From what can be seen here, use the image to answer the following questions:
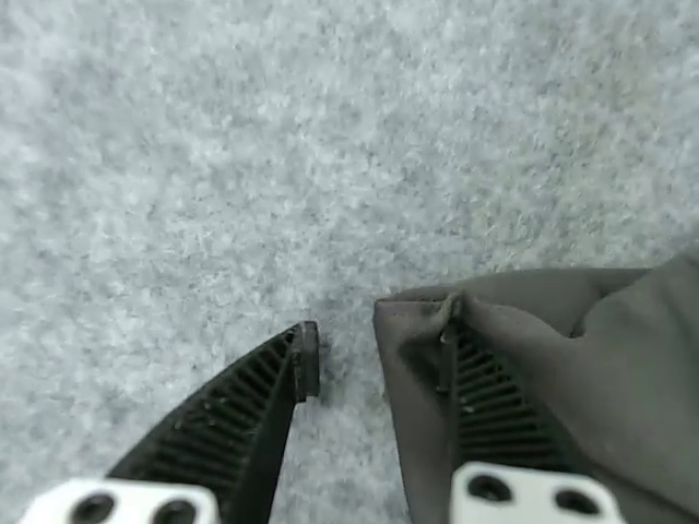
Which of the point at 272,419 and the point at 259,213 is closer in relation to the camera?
the point at 272,419

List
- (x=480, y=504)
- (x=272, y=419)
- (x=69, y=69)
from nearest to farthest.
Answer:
(x=480, y=504)
(x=272, y=419)
(x=69, y=69)

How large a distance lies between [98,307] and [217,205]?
38 millimetres

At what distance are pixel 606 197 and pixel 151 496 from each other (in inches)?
4.97

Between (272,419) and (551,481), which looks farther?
(272,419)

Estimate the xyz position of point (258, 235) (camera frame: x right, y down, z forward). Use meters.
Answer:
(-0.020, -0.005, 0.126)

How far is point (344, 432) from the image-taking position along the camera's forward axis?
13.1 cm

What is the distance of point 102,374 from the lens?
0.12 meters

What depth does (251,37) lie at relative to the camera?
4.83 inches

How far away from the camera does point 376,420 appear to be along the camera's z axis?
13.1 centimetres

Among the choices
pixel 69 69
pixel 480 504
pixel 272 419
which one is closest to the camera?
pixel 480 504

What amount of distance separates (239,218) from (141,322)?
3.6 centimetres

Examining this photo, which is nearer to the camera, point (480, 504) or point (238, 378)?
point (480, 504)

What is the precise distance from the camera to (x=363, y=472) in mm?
132

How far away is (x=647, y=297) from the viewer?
12.5 centimetres

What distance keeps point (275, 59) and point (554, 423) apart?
102 millimetres

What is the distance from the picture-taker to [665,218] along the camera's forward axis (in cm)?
13.4

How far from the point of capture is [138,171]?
0.401 feet

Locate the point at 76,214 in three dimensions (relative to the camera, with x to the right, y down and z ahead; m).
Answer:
(-0.064, -0.010, 0.121)

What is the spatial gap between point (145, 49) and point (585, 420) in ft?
0.47

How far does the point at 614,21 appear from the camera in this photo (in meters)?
0.13

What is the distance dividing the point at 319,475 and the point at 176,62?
4.36 inches

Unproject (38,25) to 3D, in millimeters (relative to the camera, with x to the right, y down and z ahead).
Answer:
(-71, -55, 118)
